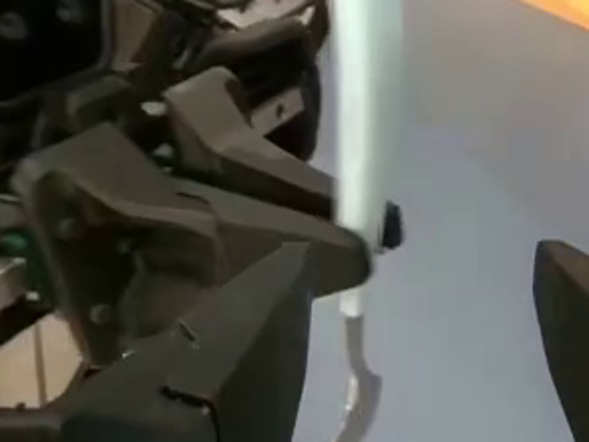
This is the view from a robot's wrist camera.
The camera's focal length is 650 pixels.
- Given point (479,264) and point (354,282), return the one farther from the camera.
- Point (479,264).
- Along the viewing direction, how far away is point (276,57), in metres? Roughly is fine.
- 0.24 m.
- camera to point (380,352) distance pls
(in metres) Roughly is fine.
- 0.38 m.
